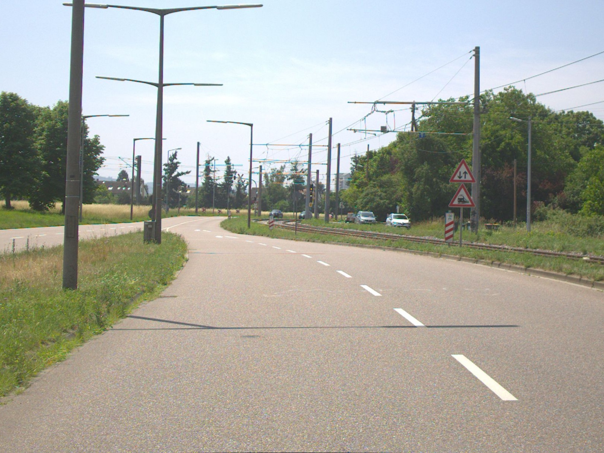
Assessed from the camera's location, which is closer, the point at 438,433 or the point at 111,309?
the point at 438,433

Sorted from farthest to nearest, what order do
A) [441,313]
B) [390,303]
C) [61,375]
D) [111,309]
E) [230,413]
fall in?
1. [390,303]
2. [441,313]
3. [111,309]
4. [61,375]
5. [230,413]

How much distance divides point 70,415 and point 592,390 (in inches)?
167

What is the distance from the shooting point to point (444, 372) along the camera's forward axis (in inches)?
454

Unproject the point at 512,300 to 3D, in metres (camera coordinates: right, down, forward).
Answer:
(3.24, 1.13, 19.97)

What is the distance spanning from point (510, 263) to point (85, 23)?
15418 millimetres

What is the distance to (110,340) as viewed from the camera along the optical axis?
14311 mm

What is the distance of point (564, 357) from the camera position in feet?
41.9

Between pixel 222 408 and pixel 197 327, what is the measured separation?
21.0 feet

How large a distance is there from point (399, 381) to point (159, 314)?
7527 millimetres

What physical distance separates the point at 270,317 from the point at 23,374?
6887 mm

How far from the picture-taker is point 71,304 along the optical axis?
1596cm

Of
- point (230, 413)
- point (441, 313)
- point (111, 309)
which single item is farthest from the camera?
point (441, 313)

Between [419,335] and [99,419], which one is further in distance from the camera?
[419,335]

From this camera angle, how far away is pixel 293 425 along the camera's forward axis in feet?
29.0

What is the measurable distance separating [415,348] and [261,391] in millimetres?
3461

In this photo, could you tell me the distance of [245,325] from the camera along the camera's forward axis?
52.5ft

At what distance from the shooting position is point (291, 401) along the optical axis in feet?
32.4

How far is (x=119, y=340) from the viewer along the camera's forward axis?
1430cm

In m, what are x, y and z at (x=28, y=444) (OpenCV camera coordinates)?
(-1.71, 1.35, 8.07)

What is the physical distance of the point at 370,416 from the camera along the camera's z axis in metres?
9.15

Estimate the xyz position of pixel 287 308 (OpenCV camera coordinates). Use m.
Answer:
(-0.21, 1.19, 18.76)

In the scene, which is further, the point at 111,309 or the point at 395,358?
the point at 111,309
